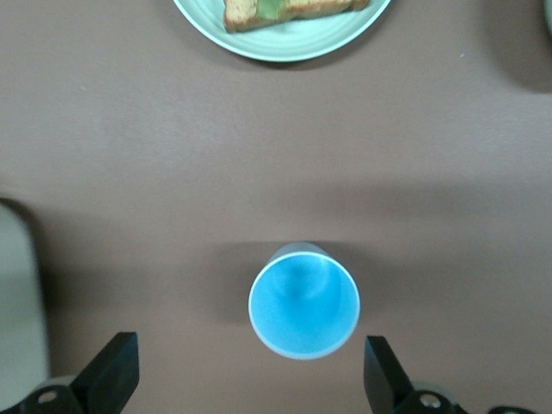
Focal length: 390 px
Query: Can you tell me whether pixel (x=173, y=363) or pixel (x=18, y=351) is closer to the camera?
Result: pixel (x=18, y=351)
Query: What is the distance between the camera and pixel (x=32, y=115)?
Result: 13.3 inches
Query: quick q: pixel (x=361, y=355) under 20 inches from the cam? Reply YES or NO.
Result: YES
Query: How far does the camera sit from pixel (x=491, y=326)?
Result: 13.7 inches
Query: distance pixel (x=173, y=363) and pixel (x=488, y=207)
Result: 12.7 inches
